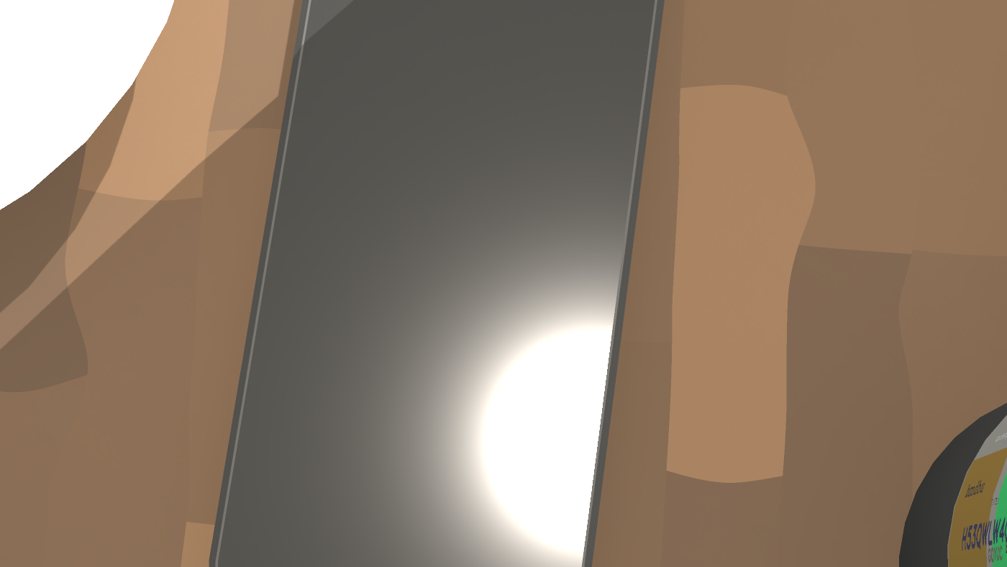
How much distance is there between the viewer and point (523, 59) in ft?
1.229

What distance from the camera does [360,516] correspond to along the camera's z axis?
35.7 cm

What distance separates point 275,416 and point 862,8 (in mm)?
146

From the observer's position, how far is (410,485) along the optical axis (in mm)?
358

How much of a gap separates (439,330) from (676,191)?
5.7 cm

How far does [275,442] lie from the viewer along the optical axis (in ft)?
1.179

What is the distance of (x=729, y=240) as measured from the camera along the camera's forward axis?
0.376m

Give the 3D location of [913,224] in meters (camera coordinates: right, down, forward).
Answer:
(0.083, -0.012, 0.377)

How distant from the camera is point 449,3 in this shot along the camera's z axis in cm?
37.7

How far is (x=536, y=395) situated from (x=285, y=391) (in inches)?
1.90

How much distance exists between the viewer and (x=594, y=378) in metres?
0.362

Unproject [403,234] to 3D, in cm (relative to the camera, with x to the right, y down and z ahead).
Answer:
(-2.0, -1.0, 36.7)

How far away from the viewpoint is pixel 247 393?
0.361m

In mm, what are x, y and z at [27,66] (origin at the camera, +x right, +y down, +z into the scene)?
(-95, -43, 372)

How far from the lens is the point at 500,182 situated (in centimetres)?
37.0

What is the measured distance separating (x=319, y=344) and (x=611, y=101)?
7.5cm

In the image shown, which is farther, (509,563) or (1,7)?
(1,7)

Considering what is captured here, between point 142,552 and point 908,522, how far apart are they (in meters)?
0.149

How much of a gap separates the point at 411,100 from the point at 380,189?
0.063ft
